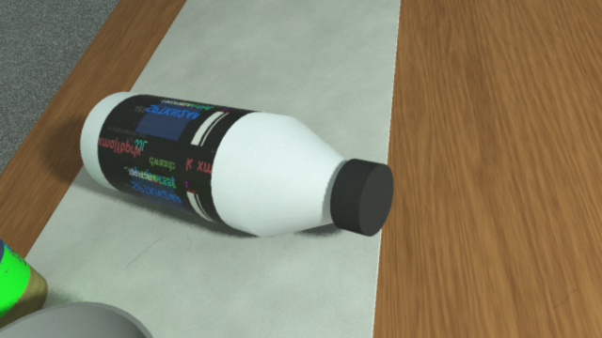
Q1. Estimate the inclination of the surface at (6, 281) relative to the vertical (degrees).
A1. Approximately 0 degrees

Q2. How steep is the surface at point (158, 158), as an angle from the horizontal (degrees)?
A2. Approximately 44 degrees

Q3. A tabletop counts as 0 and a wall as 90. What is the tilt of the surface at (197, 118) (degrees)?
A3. Approximately 4 degrees

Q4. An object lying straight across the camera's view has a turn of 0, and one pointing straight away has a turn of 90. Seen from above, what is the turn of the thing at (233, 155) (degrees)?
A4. Approximately 31 degrees

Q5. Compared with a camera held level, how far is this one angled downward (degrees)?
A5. Approximately 41 degrees

